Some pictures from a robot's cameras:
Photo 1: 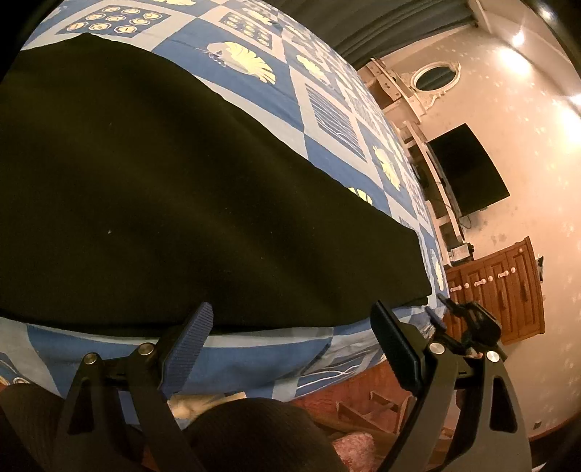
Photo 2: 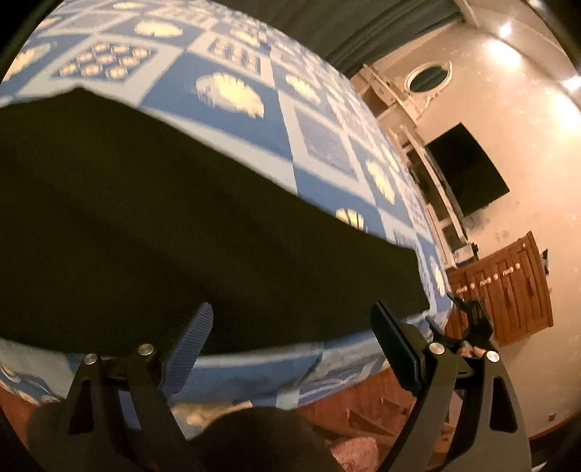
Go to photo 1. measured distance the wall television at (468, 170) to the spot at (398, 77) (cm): 169
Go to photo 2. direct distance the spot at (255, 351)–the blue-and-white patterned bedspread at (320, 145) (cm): 37
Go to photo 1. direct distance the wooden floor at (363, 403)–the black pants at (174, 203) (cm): 109
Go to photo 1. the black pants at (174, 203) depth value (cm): 12
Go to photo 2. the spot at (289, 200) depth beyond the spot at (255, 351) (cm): 9
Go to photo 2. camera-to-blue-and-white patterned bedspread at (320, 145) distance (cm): 39
